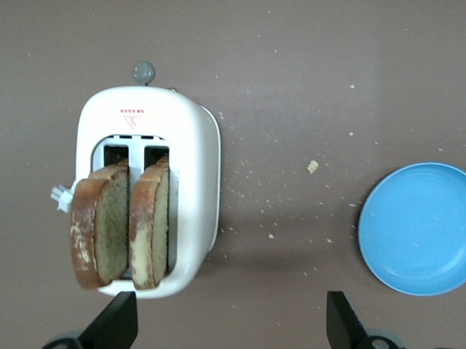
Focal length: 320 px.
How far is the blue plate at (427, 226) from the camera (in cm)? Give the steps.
Physical size ≈ 19.8 cm
Edge pixels: (426, 163), (426, 295)
Apparent size = 295 - 163 = 132 px
Distance = focal length * physical size / apparent size = 320 * 19.8 / 132 = 48.0 cm
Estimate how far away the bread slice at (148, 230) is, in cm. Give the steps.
Physical size ≈ 10.6 cm
Edge pixels: (147, 288), (150, 166)
Apparent size = sqrt((150 - 147)^2 + (288 - 166)^2) = 122 px
Distance = focal length * physical size / apparent size = 320 * 10.6 / 122 = 27.8 cm
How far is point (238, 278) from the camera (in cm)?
49.7
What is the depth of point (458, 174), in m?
0.463
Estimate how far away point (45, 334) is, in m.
0.503
